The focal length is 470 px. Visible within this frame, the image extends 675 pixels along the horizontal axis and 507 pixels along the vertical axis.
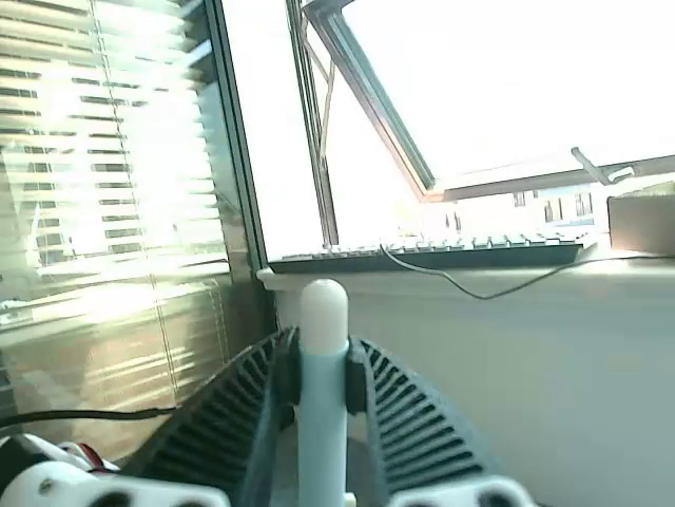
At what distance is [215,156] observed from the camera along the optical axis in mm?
808

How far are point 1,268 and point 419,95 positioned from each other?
2.582ft

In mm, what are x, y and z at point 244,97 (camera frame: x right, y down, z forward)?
(-184, -273, 834)

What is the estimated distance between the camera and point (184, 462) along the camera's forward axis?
84mm

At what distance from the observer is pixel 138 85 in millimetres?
733

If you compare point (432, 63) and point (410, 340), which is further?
point (432, 63)

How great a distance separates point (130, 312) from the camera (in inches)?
28.21

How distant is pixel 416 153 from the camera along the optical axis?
1.069 meters

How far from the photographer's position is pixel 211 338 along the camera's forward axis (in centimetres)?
79.2

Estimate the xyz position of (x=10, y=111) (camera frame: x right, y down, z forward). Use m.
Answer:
(-0.441, -0.185, 0.617)

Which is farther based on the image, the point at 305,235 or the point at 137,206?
the point at 305,235

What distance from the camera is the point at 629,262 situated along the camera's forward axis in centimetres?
42.1

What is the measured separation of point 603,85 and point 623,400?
54.4 cm

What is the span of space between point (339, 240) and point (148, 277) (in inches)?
14.80

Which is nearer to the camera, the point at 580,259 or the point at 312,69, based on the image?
the point at 580,259

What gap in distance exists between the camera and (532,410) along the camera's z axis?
1.716 feet

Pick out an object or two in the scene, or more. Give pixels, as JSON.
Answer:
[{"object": "pen", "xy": [324, 306]}, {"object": "window", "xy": [506, 95]}]

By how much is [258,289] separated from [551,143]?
0.601 m
